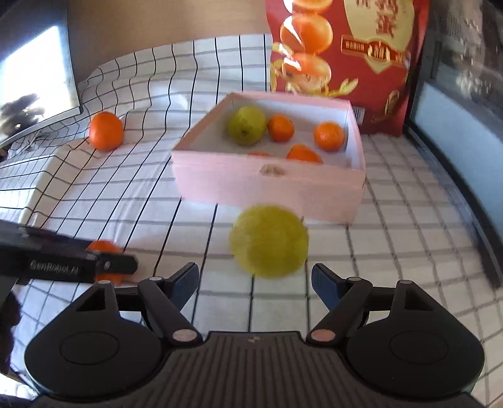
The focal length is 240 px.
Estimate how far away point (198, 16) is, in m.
0.328
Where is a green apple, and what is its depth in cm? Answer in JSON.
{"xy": [247, 126], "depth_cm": 31.5}
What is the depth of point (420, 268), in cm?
19.2
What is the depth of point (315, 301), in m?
0.183
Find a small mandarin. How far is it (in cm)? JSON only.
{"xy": [280, 126], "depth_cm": 32.8}
